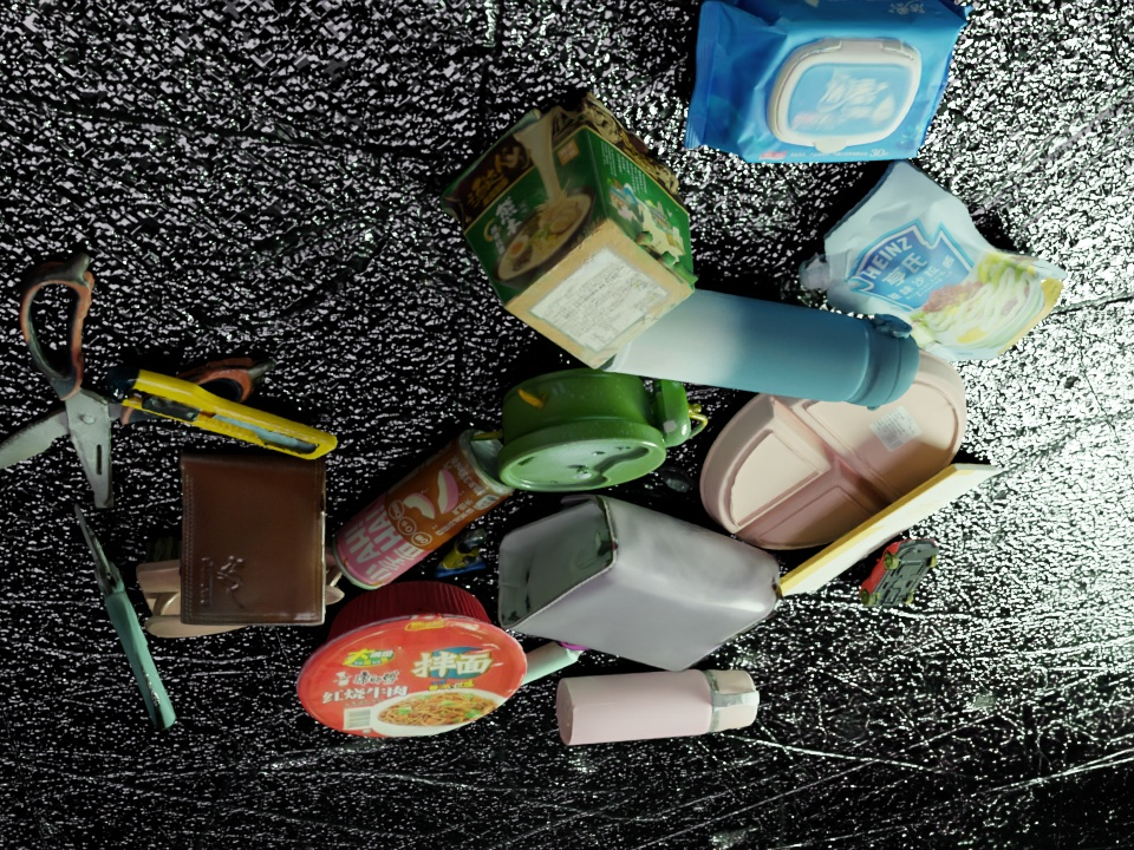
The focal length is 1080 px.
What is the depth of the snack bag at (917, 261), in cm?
74.9
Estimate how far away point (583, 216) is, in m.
0.574
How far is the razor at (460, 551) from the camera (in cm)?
84.7
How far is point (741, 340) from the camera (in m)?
0.697
